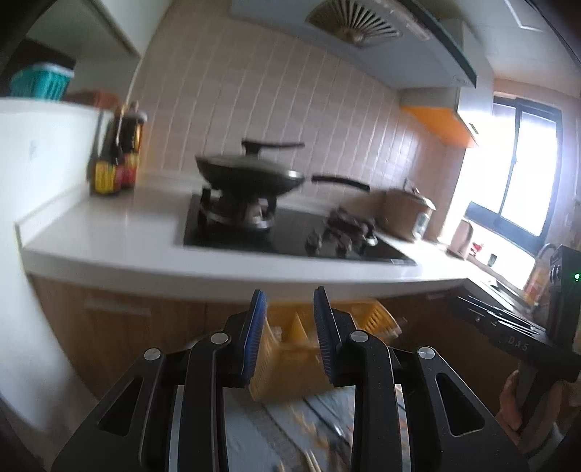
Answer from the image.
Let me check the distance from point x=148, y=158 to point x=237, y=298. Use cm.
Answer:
roughly 67.6 centimetres
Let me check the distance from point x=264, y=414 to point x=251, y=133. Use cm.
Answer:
roughly 86.0 centimetres
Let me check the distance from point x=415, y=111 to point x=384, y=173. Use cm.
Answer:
roughly 40.6 centimetres
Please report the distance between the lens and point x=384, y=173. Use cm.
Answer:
roughly 108.9 centimetres
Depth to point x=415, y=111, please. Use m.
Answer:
roughly 0.906 metres
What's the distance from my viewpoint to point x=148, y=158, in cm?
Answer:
roughly 67.1 centimetres
